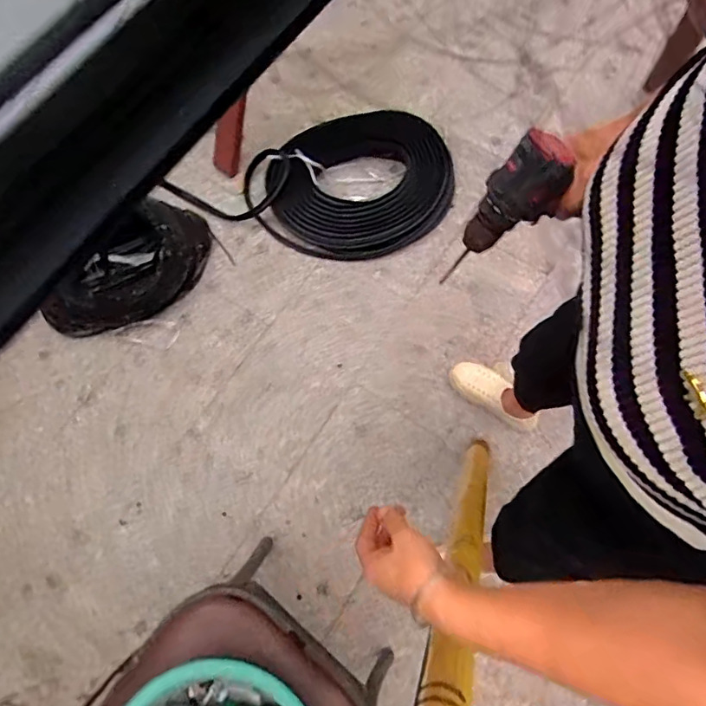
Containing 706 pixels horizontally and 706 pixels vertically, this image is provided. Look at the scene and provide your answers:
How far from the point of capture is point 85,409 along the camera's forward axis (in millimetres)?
1383

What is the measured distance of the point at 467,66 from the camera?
1847 mm

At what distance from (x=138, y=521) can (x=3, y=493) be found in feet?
1.20

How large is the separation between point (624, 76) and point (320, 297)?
143.0 centimetres

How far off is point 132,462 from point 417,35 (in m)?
1.73

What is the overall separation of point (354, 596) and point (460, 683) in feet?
2.52

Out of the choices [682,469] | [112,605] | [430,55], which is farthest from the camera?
[430,55]

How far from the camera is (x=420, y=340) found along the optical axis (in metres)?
1.42

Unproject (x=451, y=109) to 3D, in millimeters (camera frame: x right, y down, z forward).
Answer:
(338, -834, 1698)

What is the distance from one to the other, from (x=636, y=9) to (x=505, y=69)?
54.4 centimetres

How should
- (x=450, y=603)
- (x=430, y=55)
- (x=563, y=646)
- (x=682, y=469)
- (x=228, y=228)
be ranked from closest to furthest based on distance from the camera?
(x=682, y=469), (x=563, y=646), (x=450, y=603), (x=228, y=228), (x=430, y=55)

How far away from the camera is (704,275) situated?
24.4cm

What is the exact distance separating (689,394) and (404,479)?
3.599 feet

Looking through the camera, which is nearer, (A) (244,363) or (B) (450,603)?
(B) (450,603)

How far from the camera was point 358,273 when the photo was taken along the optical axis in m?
1.48

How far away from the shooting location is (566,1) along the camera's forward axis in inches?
75.41

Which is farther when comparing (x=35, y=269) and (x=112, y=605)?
(x=112, y=605)

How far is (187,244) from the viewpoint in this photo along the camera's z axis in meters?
1.42

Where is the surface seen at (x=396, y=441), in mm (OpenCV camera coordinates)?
(114, 232, 1332)

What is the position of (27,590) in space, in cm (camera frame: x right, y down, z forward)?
(-79.7, 57.9, 124.4)

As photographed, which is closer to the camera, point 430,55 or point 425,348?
point 425,348

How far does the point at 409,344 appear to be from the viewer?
141.3 centimetres

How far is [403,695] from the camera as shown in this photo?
1159 millimetres
